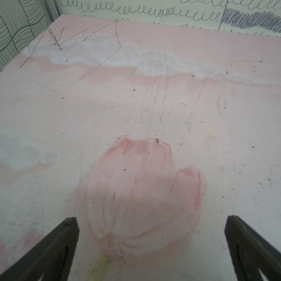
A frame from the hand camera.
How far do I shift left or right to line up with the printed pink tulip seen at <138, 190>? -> left 0.5 in
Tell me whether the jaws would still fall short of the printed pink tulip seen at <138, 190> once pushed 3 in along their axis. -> no
